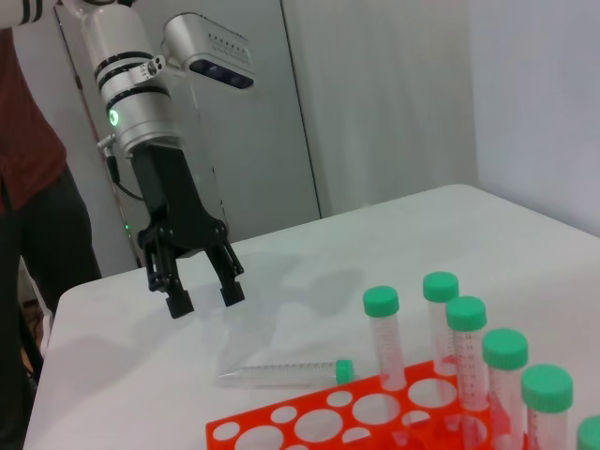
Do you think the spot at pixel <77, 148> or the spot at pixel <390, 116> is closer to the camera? The spot at pixel <390, 116>
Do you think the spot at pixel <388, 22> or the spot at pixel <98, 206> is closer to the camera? The spot at pixel <388, 22>
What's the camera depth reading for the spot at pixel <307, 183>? 7.2 ft
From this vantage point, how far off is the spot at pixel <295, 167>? 7.1 ft
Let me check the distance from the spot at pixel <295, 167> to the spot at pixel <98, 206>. 2.4 ft
